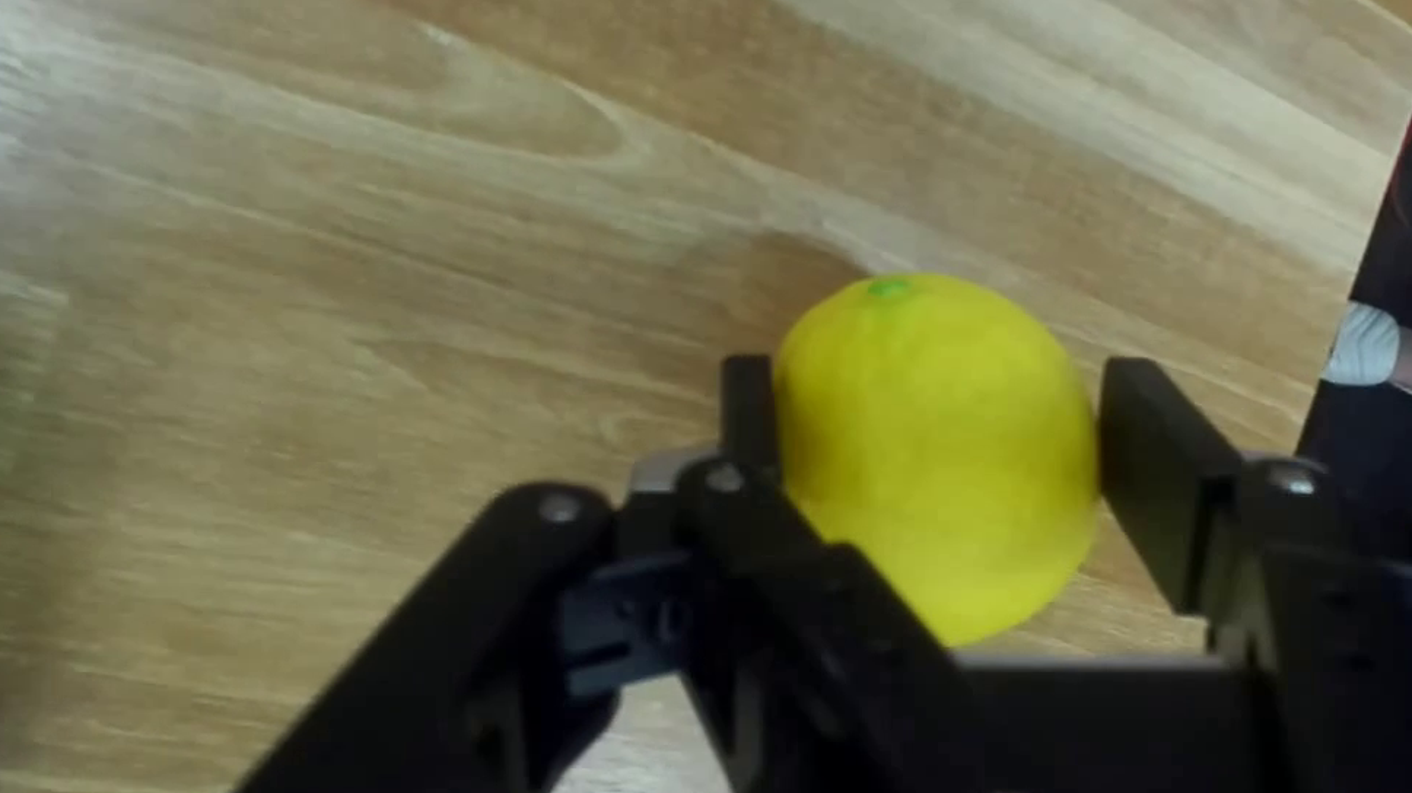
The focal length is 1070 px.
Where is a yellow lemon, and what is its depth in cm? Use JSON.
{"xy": [935, 416], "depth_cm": 14.6}
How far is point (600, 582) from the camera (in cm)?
11.3
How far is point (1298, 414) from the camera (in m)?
0.23
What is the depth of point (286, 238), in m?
0.16
